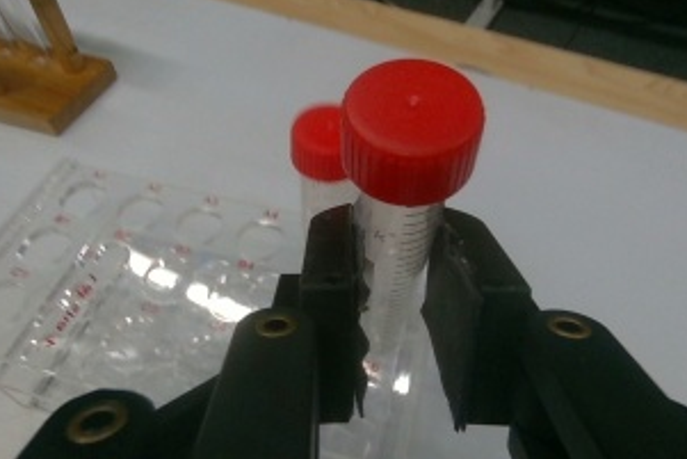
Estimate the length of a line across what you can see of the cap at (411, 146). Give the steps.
Actual size ≈ 1.8 cm
Edges: (411, 60), (411, 204)
Size in pixels = 204 - 60 = 144 px
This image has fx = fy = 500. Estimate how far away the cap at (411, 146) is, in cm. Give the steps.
Distance from the camera = focal length * actual size / size in pixels = 500 * 1.8 / 144 = 6.2 cm
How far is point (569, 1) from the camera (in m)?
1.699
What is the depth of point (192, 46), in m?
0.379
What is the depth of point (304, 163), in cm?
13.1
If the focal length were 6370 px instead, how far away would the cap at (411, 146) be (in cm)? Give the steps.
Distance from the camera = focal length * actual size / size in pixels = 6370 * 1.8 / 144 = 79.6 cm
